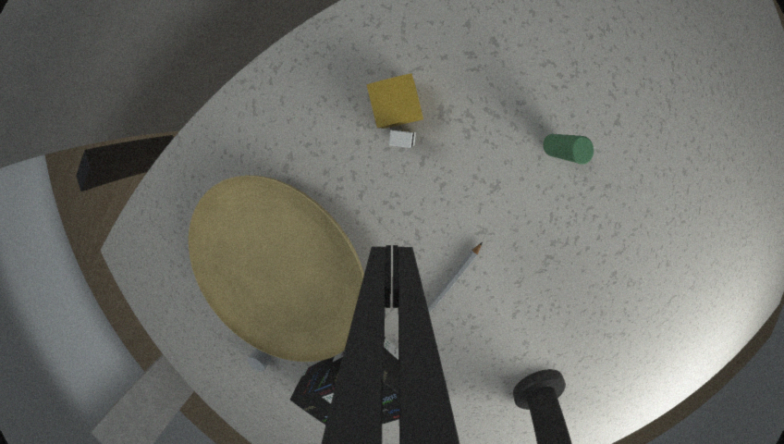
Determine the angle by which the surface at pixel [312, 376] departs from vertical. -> ~0°.
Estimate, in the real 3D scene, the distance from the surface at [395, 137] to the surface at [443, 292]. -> ~7.3 in.
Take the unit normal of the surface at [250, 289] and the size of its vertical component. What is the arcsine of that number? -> ~90°.
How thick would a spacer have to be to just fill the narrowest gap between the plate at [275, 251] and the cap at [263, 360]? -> ~1.8 in.
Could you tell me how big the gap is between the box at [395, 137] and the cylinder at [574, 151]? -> ~5.3 in.
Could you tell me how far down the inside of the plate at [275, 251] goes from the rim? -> ~1.2 in.
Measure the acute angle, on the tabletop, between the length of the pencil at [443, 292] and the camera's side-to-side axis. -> ~60°.
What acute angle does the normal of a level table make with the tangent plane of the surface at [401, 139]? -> ~90°.
